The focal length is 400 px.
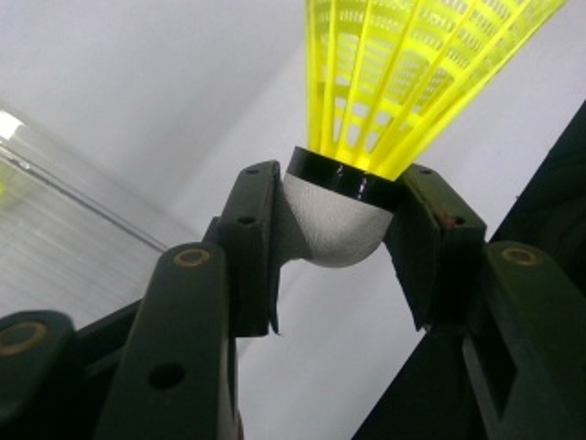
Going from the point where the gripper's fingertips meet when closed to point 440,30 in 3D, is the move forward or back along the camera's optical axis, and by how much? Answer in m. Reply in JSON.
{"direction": "back", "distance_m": 0.029}

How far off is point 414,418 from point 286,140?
0.222m

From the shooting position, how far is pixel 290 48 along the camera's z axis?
208mm

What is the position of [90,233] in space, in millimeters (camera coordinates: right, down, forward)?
(-99, 7, 200)

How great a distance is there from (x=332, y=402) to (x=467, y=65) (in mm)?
207

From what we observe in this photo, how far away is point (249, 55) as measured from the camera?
204 millimetres

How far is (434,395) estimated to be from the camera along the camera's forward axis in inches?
11.27

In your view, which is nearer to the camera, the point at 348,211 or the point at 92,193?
the point at 348,211

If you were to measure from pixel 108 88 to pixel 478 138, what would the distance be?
0.669 feet

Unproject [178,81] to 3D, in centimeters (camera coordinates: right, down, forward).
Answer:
(-5.6, -6.8, 20.0)

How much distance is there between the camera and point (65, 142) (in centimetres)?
19.3

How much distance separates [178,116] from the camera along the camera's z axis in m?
0.201

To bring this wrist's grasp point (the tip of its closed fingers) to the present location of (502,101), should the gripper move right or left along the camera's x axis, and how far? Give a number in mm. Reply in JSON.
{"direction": "right", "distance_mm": 117}

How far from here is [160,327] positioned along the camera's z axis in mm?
60

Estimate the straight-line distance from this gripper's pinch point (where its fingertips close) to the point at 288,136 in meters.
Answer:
0.113

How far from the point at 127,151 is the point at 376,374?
0.186 m

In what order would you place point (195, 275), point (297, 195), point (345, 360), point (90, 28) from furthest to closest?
point (345, 360)
point (90, 28)
point (297, 195)
point (195, 275)

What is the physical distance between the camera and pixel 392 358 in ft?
0.778

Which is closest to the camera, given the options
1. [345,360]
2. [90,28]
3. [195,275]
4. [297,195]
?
[195,275]

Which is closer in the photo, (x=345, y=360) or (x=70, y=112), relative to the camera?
(x=70, y=112)

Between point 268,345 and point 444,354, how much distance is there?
14.4cm

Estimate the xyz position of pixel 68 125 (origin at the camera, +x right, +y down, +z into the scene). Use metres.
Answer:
(-0.105, -0.045, 0.193)

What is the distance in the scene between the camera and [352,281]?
22.7cm

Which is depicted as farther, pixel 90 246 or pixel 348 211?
pixel 90 246

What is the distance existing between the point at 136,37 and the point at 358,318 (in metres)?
0.187

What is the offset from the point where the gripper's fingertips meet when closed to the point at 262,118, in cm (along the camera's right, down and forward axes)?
(-2.6, -4.9, 10.2)

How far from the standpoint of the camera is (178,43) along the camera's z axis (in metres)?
0.198
